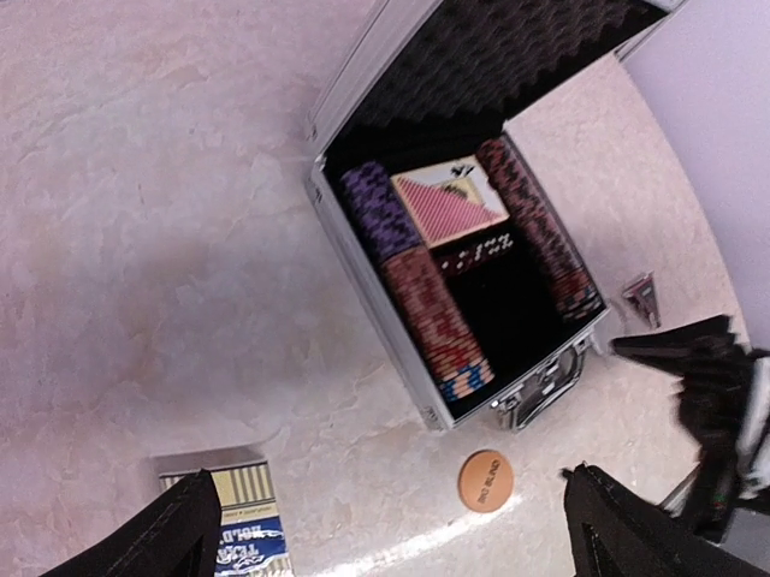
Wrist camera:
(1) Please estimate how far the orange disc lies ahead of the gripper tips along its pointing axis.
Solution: 13.3 centimetres
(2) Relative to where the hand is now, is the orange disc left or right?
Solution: right
